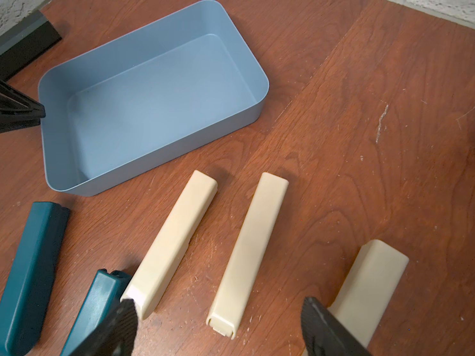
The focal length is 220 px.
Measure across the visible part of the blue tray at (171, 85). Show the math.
Real span ≈ 27.3 cm
Opposite edges: (42, 145), (250, 50)
Span in the image = √((250 − 42)² + (145 − 50)²) = 229 px
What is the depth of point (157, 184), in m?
0.26
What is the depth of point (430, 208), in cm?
21.8
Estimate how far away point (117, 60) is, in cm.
31.4
